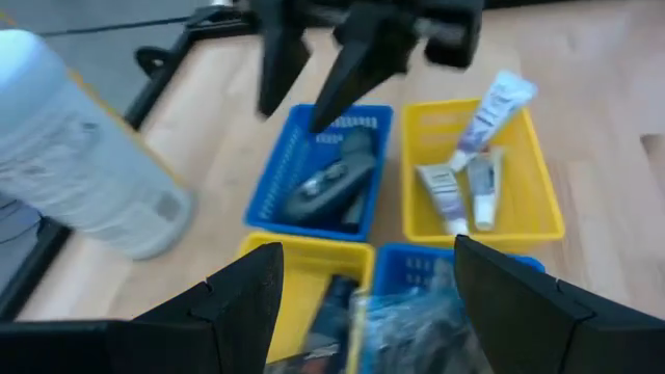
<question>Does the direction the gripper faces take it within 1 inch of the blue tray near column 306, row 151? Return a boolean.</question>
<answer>False</answer>
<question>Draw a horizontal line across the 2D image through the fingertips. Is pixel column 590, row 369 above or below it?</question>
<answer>Below</answer>
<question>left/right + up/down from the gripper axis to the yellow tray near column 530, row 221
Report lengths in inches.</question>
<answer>right: 6.0, down: 2.5</answer>
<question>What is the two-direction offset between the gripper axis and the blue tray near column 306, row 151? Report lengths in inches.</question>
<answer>left: 1.8, down: 1.3</answer>
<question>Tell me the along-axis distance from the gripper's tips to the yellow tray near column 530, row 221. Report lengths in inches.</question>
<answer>6.2</answer>
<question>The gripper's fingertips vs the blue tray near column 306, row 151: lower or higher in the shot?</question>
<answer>Lower</answer>
